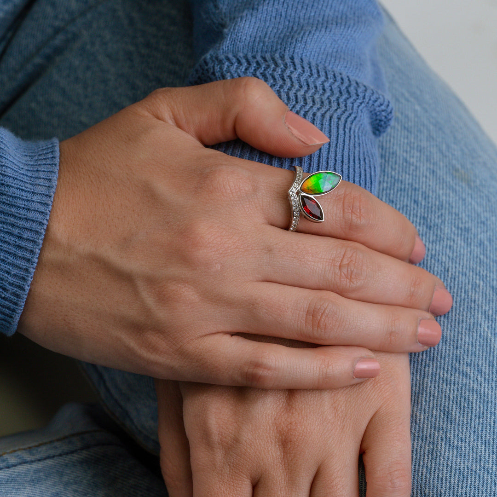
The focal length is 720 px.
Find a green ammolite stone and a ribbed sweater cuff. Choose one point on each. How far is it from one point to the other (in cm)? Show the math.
Green ammolite stone: at (320, 182), depth ~ 27.0 cm
Ribbed sweater cuff: at (314, 105), depth ~ 29.4 cm
Offset in the image plane ~ 3.4 cm
Depth offset = 29.4 - 27.0 = 2.4 cm
Total distance = sqrt(offset in the image plane**2 + depth offset**2) = sqrt(3.4**2 + 2.4**2) = 4.2 cm
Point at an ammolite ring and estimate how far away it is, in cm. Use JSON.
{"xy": [309, 194], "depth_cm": 27.0}
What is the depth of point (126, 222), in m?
0.27
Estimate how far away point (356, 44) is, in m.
0.32
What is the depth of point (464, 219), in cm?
31.8
